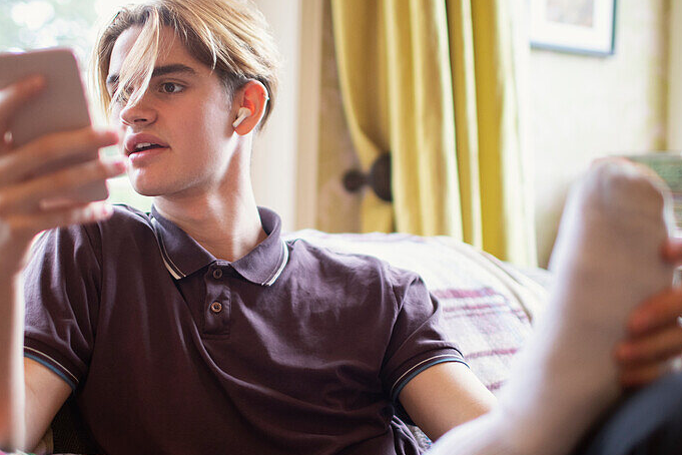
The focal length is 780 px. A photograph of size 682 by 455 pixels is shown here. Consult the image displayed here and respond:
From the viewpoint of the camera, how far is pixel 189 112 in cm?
106

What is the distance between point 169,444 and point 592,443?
0.51 m

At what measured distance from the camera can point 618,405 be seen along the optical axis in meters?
0.60

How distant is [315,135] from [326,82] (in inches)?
5.6

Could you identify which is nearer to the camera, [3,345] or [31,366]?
[3,345]

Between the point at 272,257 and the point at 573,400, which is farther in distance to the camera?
the point at 272,257

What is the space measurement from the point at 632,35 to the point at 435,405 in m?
1.78

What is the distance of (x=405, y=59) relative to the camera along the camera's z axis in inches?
72.6

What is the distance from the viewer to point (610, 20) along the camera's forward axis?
2321 mm

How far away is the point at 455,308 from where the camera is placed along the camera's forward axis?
4.21 ft

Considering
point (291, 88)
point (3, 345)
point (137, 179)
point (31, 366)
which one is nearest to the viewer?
point (3, 345)

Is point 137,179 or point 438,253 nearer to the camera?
point 137,179

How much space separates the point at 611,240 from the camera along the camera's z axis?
587 millimetres

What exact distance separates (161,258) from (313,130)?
96 cm

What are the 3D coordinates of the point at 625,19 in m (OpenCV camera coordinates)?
(0.85, -0.62, 2.37)

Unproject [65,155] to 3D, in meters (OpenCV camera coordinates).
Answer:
(-0.23, -0.06, 0.65)

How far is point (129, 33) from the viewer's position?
3.62 ft

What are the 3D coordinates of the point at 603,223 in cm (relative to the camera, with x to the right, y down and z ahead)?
(19, 0, 59)

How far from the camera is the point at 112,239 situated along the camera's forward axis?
3.31ft

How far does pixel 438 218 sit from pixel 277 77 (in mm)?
700

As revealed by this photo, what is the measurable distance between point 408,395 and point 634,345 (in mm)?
456

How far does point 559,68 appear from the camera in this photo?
7.42 ft

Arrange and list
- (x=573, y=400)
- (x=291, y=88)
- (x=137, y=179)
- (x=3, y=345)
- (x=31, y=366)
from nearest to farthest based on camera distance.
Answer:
(x=573, y=400) → (x=3, y=345) → (x=31, y=366) → (x=137, y=179) → (x=291, y=88)
